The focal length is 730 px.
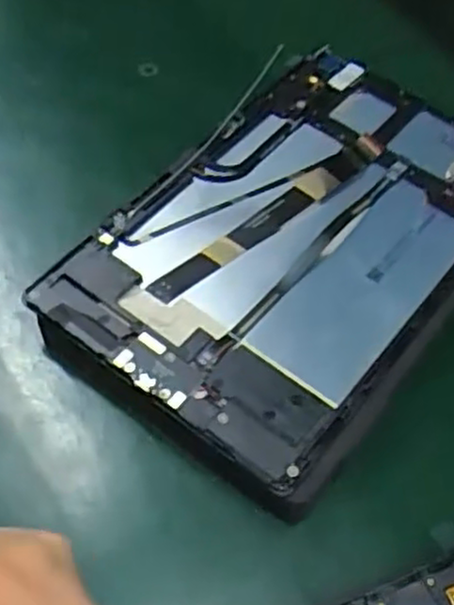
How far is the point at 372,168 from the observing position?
0.39m

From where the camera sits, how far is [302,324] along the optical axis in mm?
334

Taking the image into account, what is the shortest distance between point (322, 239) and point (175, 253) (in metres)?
0.07

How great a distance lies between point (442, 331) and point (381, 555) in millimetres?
106

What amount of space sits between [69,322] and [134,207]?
7.2 cm

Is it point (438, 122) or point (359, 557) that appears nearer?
point (359, 557)

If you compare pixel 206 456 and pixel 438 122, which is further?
pixel 438 122

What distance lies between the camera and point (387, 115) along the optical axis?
0.42 m

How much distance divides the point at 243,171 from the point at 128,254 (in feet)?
0.26

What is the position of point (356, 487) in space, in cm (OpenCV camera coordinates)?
(5.6, 7.9, 31.0)

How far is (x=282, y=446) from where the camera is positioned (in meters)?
0.30

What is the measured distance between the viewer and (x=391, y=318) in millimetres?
339

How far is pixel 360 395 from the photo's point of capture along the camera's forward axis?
0.32 m

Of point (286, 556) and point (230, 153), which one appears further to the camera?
point (230, 153)

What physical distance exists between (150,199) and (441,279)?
148 mm

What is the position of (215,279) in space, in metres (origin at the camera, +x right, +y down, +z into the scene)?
(-0.005, -0.011, 0.346)

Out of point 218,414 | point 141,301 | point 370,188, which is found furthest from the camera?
point 370,188

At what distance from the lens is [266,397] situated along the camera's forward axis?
1.010 feet

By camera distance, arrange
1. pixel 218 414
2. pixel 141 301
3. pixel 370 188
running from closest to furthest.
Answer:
pixel 218 414, pixel 141 301, pixel 370 188

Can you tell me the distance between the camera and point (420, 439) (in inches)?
12.70

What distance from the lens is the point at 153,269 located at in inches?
13.72

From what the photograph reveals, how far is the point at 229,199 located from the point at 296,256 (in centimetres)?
5.0

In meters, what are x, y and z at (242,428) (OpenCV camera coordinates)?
(0.006, 0.052, 0.301)
